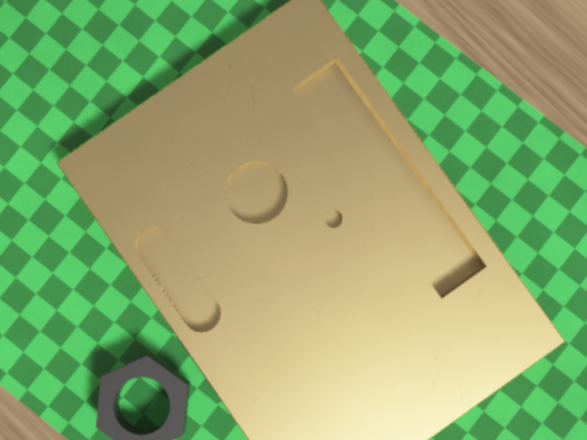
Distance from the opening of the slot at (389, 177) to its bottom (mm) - 9mm
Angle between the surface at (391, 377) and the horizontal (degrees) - 0°
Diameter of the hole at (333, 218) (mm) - 7mm
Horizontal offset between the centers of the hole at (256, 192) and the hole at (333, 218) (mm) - 30mm
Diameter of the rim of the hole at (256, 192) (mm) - 23mm
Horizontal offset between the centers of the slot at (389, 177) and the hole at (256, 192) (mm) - 50mm
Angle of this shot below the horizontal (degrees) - 86°
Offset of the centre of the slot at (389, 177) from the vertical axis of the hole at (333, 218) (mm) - 26mm
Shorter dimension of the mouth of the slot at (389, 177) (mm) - 21mm
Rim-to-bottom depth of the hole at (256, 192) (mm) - 7mm
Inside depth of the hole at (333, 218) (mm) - 5mm
